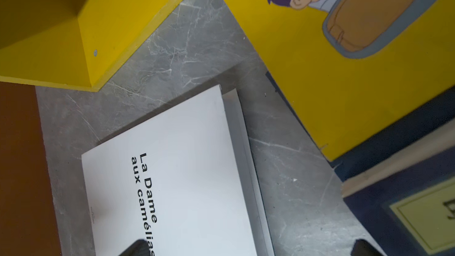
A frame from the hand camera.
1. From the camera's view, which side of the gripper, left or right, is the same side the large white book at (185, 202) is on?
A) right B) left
B) left
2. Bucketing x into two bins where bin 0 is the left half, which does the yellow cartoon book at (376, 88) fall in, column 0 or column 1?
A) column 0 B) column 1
B) column 1
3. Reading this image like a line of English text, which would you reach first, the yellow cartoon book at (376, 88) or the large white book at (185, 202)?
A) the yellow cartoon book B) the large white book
B) the large white book
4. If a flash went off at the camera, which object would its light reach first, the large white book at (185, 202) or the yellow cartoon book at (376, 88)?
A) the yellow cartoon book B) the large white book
A) the yellow cartoon book
